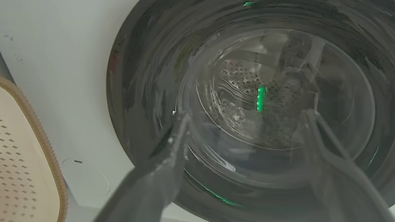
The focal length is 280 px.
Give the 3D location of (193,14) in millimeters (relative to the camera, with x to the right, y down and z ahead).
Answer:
(-4, -121, 356)

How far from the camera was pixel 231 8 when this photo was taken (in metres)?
0.340

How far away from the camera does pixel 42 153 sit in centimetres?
48.8

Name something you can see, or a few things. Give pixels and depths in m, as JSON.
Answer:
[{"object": "basket", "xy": [19, 180], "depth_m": 0.520}]

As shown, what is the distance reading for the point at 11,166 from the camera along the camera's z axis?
0.511 m

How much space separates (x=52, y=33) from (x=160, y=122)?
0.219m

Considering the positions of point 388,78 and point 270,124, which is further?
point 270,124

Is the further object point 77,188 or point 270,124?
point 77,188

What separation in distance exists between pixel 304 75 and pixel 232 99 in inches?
5.19

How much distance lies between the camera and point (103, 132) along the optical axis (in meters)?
0.566

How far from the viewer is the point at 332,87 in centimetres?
40.7

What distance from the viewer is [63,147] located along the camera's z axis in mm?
631

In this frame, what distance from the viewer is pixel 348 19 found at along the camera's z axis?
30.4 cm

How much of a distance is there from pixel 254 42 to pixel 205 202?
313 millimetres

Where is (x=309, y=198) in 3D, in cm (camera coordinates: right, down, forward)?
(19.6, 15.6, 47.7)

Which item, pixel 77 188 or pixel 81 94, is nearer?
pixel 81 94

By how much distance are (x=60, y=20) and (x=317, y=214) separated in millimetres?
527

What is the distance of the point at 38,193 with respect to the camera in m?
0.522
